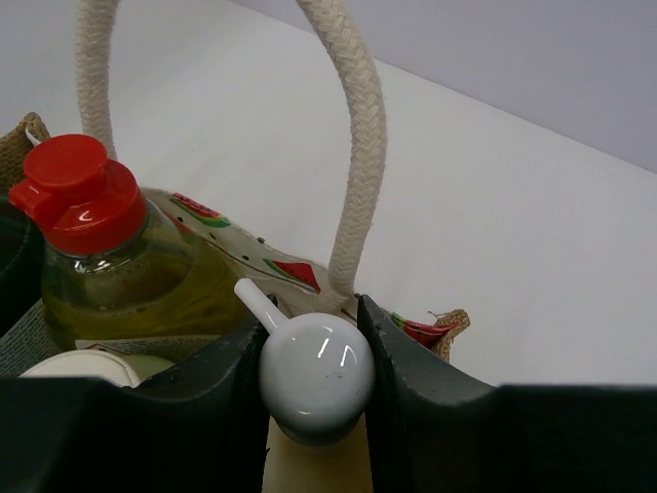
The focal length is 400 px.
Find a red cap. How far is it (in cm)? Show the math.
Pixel: (83, 199)
Edge pixels: (43, 232), (114, 161)
Span in pixels = sqrt((114 - 43)**2 + (232 - 161)**2) = 100 px
Physical span ~ 2.7 cm
Depth = focal length * physical span / span in pixels = 400 * 2.7 / 100 = 10.8 cm
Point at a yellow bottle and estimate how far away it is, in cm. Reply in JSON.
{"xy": [133, 285], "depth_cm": 12.8}
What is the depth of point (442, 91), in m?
0.489
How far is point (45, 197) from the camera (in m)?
0.102
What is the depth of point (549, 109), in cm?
45.3
